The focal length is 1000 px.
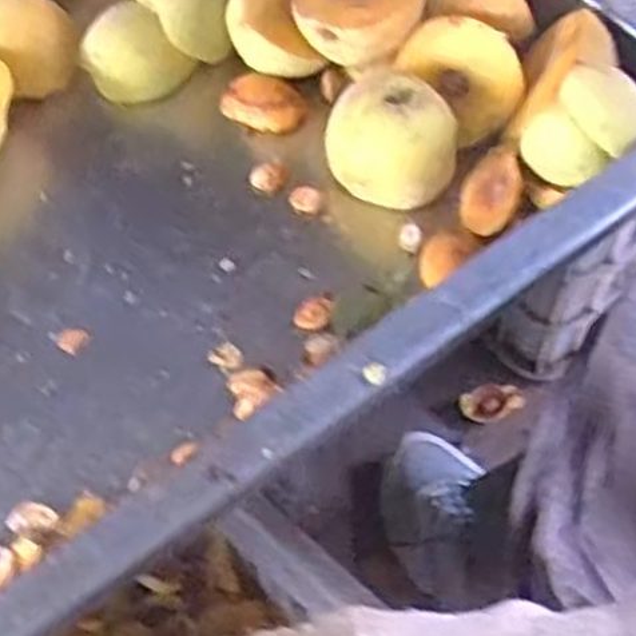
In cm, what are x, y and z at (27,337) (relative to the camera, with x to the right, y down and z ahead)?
(-12.9, 0.8, 45.2)

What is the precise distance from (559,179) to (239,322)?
16.5 cm

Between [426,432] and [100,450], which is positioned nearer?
[100,450]

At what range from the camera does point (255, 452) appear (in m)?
0.361

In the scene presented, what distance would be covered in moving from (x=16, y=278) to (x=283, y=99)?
16.0cm

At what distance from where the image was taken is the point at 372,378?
37.4 cm

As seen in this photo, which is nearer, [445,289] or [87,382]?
[445,289]

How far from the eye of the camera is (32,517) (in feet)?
1.316

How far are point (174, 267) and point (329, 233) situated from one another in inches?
2.97

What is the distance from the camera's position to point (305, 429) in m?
0.363

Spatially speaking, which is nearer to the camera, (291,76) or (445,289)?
(445,289)

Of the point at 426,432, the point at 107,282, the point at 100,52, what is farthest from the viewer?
the point at 426,432

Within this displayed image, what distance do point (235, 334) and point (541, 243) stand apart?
0.462 ft

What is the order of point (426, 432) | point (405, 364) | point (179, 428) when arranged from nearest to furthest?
1. point (405, 364)
2. point (179, 428)
3. point (426, 432)

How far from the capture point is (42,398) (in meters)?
0.436

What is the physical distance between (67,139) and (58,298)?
0.107 meters

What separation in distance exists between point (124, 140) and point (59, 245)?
0.080 meters

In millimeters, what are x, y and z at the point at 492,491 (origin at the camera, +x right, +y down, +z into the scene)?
(123, 122, 706)

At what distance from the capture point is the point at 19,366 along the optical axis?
445mm

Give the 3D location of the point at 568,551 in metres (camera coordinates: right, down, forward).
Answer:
(0.119, 0.110, 0.474)

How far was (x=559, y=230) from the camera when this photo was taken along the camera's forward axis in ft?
1.326

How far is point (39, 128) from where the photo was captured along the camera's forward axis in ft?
1.754

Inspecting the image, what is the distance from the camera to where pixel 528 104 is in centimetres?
47.0
